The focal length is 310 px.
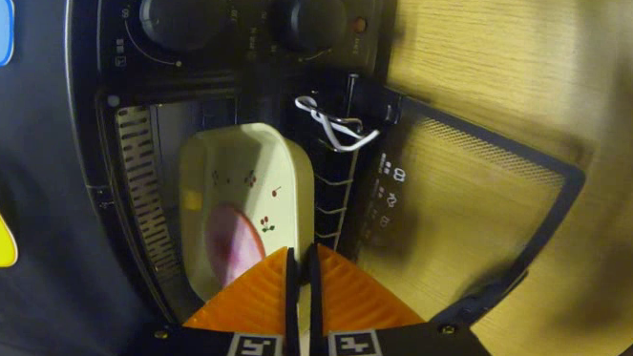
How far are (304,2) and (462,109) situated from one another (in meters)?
0.109

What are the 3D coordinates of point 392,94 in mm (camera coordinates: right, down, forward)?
(41, -48, 151)

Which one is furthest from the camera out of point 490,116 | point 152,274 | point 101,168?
point 152,274

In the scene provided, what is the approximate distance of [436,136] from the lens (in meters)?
0.174

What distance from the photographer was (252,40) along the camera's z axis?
0.122m

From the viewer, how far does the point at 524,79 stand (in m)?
0.120

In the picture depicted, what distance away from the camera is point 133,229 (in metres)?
0.148

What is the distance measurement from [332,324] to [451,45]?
16.5cm

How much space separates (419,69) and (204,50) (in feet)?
0.420

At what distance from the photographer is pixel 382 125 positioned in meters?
0.156

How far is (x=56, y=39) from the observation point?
243mm

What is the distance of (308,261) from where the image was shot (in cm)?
14.0

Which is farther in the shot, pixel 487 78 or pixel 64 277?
pixel 64 277

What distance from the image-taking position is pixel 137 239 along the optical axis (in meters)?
0.153

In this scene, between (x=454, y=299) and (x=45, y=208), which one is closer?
(x=454, y=299)

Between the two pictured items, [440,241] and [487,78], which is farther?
[440,241]

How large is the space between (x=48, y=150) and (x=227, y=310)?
0.526 m

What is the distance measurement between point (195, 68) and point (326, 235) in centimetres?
13.8

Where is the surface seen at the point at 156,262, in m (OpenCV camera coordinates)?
(-0.104, 0.070, 0.179)

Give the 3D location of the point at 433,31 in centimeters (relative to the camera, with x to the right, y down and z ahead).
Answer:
(7.2, -9.4, 15.2)

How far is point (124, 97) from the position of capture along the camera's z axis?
105mm

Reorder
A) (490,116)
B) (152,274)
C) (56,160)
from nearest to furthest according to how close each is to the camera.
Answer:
(490,116), (152,274), (56,160)

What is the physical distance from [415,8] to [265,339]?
0.200m
